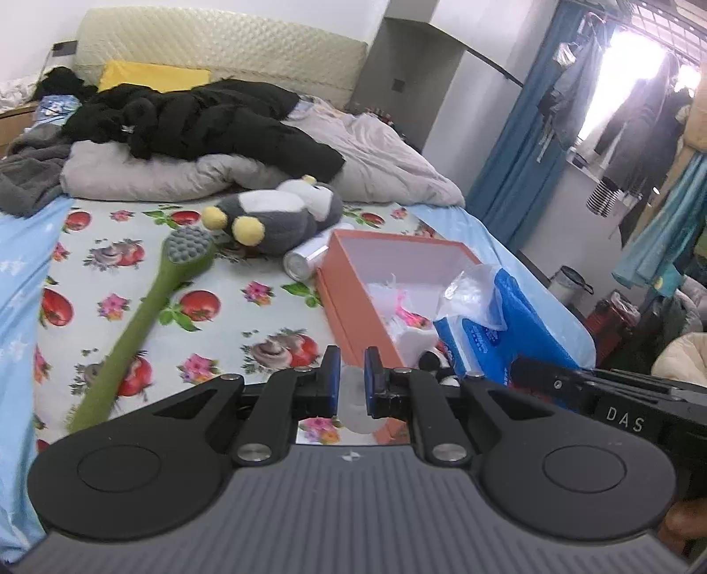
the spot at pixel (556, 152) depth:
6.4 ft.
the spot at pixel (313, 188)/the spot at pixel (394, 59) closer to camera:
The spot at pixel (313, 188).
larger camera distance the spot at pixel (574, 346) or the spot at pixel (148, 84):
The spot at pixel (148, 84).
